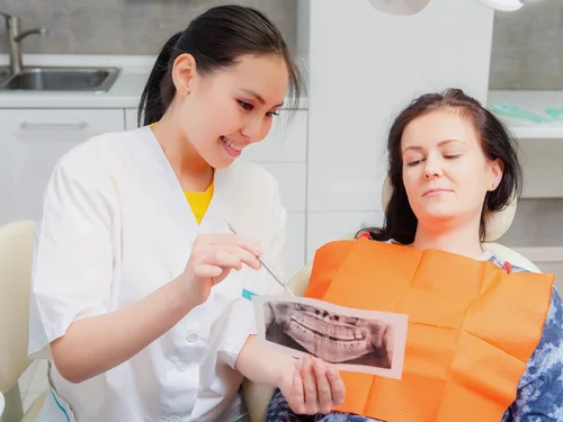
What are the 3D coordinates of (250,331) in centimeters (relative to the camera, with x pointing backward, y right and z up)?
(-144, -6, -23)

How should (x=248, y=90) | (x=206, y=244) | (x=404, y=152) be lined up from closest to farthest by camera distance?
1. (x=206, y=244)
2. (x=248, y=90)
3. (x=404, y=152)

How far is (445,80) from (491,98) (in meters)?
0.55

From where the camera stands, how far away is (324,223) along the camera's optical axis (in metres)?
3.07

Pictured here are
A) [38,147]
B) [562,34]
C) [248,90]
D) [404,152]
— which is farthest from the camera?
[562,34]

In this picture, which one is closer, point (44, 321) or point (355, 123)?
point (44, 321)

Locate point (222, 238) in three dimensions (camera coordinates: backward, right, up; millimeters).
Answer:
(-1122, -88, -40)

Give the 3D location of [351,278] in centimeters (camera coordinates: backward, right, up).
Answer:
(-155, 14, -14)

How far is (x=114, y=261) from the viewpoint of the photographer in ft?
4.38

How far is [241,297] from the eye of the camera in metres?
1.44

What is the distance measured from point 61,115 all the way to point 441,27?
1456mm

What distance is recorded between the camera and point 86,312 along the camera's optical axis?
1229 millimetres

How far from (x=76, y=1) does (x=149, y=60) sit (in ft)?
1.28

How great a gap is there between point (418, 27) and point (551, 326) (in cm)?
168

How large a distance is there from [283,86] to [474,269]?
0.52m

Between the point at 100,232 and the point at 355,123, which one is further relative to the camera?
the point at 355,123

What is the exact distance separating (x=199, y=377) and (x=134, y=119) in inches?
64.6

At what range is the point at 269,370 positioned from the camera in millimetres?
1376

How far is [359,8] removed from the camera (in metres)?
2.77

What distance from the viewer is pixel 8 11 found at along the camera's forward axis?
3262 millimetres

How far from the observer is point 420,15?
2.78 meters

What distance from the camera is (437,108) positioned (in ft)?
5.21

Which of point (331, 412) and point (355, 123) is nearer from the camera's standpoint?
point (331, 412)
